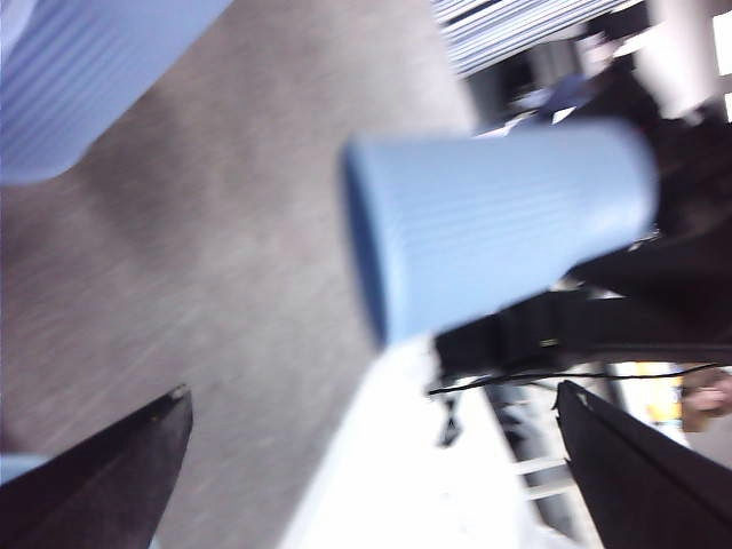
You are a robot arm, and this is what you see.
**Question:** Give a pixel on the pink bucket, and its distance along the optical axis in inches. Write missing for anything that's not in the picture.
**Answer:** missing

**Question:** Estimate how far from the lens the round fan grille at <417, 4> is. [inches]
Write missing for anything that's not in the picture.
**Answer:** missing

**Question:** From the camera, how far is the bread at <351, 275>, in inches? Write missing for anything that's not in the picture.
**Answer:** missing

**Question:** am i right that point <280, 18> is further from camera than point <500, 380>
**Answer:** no

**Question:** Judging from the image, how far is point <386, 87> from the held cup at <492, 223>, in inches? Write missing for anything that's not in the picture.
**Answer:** 19.0 inches

